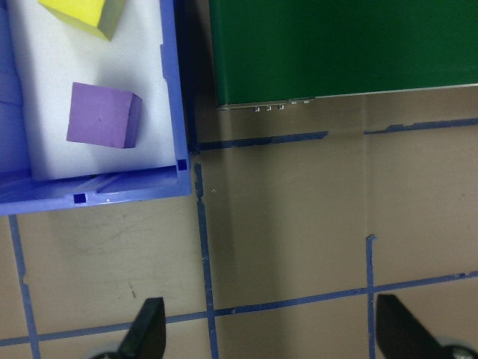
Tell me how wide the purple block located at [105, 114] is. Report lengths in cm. I'd put it at 7.2 centimeters.
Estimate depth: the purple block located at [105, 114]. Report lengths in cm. The camera is 35.6 centimeters from the purple block located at [105, 114].
